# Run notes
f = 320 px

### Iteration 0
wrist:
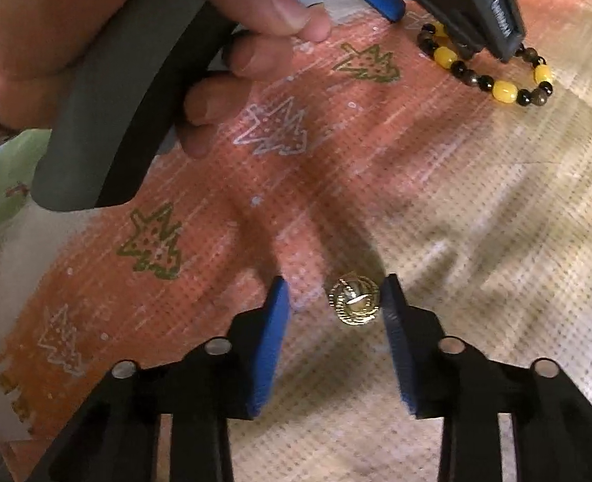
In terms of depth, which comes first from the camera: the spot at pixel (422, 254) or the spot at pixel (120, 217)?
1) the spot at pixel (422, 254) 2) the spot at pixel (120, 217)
1) the spot at pixel (422, 254)
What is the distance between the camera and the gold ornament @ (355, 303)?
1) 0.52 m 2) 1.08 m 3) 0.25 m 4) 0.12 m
4) 0.12 m
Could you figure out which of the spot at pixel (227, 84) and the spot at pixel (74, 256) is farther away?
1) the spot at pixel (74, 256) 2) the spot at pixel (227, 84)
1) the spot at pixel (74, 256)

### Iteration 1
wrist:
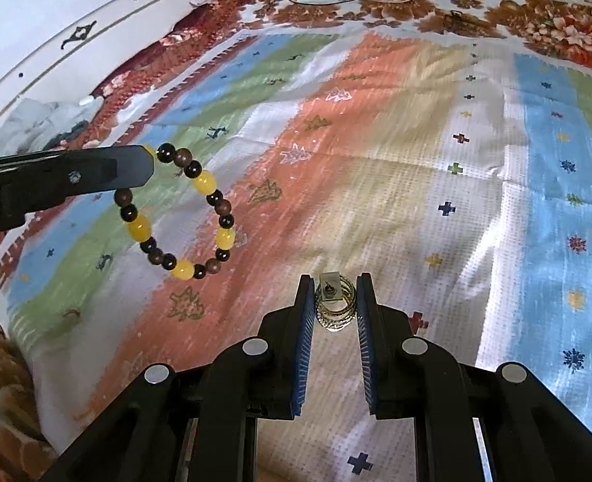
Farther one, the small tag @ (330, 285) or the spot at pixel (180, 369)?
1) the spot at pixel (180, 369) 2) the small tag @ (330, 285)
1) the spot at pixel (180, 369)

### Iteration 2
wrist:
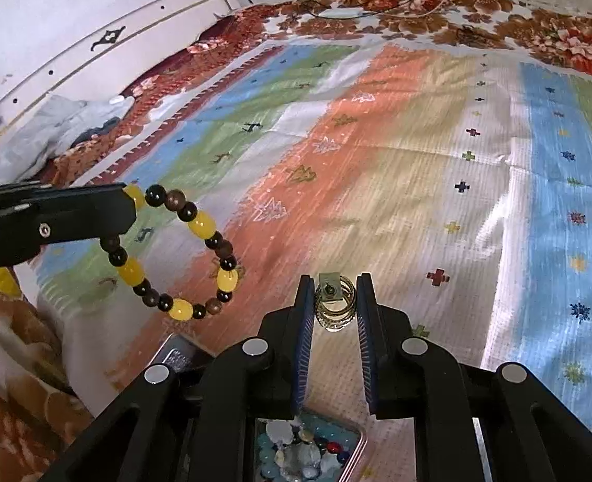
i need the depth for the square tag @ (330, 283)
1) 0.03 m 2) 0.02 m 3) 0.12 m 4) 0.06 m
3) 0.12 m
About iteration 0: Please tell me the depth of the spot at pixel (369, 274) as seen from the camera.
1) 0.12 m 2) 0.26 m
1) 0.12 m

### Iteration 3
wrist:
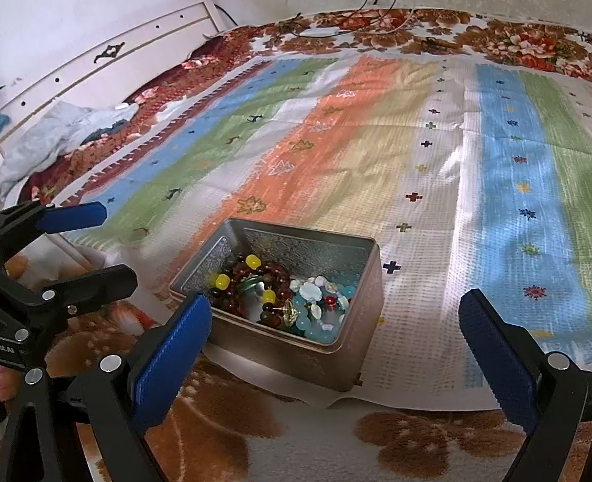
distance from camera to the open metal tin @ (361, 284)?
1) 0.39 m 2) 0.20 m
2) 0.20 m
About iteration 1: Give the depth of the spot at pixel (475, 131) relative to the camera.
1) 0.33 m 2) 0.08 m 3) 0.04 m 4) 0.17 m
1) 0.33 m
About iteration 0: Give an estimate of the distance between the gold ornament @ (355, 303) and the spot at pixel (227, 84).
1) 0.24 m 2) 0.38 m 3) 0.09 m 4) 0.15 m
3) 0.09 m
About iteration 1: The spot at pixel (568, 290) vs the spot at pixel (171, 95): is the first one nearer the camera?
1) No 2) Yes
2) Yes
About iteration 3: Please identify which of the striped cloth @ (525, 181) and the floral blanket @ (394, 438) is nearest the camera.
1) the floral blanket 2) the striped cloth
1) the floral blanket
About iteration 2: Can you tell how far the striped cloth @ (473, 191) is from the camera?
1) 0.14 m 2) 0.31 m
2) 0.31 m
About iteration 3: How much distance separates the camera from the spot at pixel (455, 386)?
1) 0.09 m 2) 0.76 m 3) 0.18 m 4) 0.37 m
3) 0.18 m
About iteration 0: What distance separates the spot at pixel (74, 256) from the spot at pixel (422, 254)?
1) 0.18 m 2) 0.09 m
1) 0.18 m
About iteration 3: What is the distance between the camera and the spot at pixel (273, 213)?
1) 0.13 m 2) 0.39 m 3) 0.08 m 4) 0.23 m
2) 0.39 m
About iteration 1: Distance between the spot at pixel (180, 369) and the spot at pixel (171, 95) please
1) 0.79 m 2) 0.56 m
2) 0.56 m
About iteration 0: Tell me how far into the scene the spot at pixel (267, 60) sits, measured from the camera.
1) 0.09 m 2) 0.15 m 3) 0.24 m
1) 0.09 m
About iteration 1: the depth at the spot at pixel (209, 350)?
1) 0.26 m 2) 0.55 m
1) 0.26 m
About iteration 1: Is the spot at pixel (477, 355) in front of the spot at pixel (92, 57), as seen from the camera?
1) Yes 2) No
1) Yes
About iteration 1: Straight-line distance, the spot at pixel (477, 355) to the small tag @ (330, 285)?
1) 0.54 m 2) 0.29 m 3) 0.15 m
3) 0.15 m
